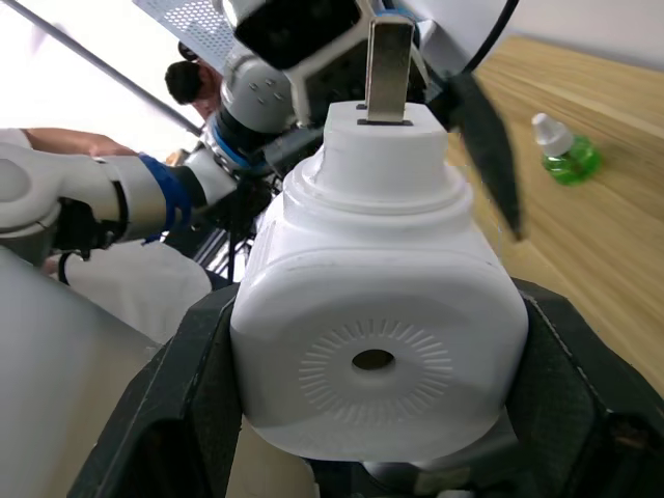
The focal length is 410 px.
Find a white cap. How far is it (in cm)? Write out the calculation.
Pixel: (554, 137)
Edge pixels: (538, 114), (564, 152)
Span in the image = √((564 - 538)² + (152 - 114)²) = 46 px
Real span ≈ 4.4 cm
Depth = focal length × real span / span in the image = 410 × 4.4 / 46 = 39.2 cm
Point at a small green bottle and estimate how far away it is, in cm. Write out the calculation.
Pixel: (571, 160)
Edge pixels: (535, 116), (587, 177)
Span in the image = √((587 - 535)² + (177 - 116)²) = 80 px
Real span ≈ 7.7 cm
Depth = focal length × real span / span in the image = 410 × 7.7 / 80 = 39.5 cm
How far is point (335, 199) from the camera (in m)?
0.073
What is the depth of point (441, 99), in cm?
16.9
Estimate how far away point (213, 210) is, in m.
0.343
